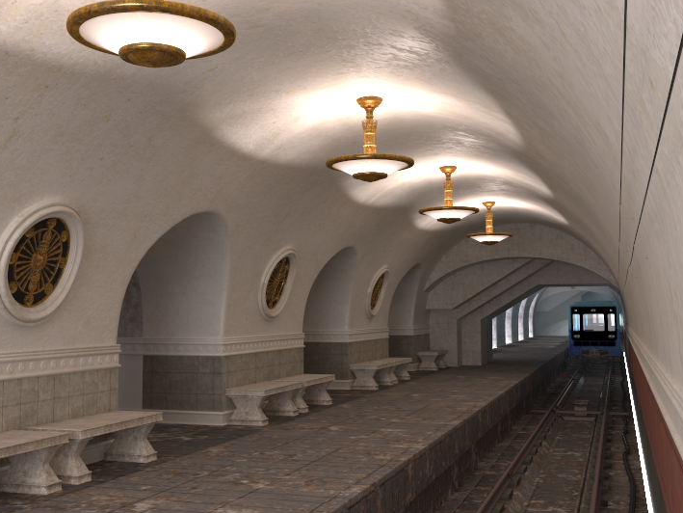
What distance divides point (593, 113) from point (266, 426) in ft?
28.5

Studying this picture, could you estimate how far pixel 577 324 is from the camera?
37955 mm

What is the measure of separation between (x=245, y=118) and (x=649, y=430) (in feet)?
17.2

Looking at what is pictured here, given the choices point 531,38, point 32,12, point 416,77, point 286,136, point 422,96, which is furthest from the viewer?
point 286,136

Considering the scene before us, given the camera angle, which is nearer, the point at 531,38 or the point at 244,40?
the point at 531,38

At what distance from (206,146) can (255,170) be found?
1469 millimetres

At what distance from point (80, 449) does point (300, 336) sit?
730 centimetres

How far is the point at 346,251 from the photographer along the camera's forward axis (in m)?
16.9

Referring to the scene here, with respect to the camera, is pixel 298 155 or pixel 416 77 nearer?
pixel 416 77

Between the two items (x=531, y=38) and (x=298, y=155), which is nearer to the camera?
(x=531, y=38)

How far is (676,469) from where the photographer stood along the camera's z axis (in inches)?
172

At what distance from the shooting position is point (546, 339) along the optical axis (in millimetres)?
50573

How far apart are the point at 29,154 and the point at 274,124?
3.31m

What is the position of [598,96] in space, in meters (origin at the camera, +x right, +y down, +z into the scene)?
(1.08, -0.67, 3.59)

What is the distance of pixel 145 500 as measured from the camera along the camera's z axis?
23.6ft

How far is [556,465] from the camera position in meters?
15.4

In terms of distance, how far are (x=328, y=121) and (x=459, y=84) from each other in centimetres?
259

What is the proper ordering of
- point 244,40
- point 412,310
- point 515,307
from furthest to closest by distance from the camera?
1. point 515,307
2. point 412,310
3. point 244,40

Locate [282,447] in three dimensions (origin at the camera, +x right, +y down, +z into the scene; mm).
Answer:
(-690, 2239, 10051)

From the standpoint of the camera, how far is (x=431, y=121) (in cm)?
1085

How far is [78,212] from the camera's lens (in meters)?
8.23

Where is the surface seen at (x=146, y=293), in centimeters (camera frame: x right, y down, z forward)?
(-286, 54, 1252)

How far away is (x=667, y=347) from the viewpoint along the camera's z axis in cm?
442
